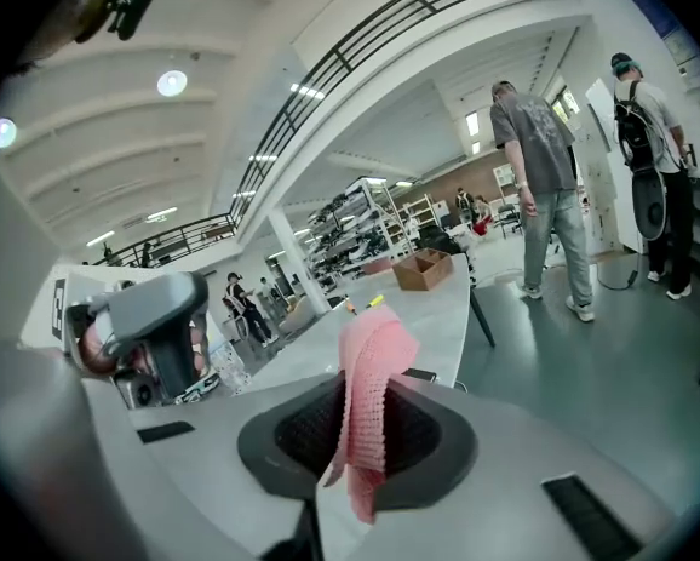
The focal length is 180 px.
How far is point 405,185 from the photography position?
5.315 metres

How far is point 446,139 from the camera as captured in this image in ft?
11.328

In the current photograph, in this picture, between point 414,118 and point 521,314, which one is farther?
point 414,118

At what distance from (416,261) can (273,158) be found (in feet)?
12.241

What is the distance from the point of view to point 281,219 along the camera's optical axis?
348.5 cm

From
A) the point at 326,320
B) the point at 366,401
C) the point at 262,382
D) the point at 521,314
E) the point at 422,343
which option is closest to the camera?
the point at 366,401

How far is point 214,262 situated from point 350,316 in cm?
520.0

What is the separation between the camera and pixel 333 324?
2.547 ft

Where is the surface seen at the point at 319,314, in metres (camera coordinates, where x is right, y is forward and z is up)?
(-0.642, 3.710, -0.700)

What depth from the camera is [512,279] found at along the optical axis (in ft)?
5.840

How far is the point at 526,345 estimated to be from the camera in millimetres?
879

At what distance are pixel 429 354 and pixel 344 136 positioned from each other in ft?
8.752

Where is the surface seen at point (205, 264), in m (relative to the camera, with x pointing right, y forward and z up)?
(-3.874, 4.202, 0.430)

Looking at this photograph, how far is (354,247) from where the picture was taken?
2991 millimetres

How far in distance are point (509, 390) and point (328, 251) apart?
2.922 m

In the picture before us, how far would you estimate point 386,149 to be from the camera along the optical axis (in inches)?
130.23

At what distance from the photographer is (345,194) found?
2407 mm

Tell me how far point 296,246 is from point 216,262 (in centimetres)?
275.1

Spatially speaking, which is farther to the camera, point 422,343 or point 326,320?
point 326,320

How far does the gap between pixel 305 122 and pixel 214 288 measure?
477.3 cm

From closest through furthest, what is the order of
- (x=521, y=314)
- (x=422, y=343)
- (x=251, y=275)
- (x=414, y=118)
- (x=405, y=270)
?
(x=422, y=343)
(x=405, y=270)
(x=521, y=314)
(x=414, y=118)
(x=251, y=275)

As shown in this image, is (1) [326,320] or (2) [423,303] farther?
(1) [326,320]

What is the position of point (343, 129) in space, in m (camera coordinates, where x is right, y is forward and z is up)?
(-0.106, 1.887, 1.874)
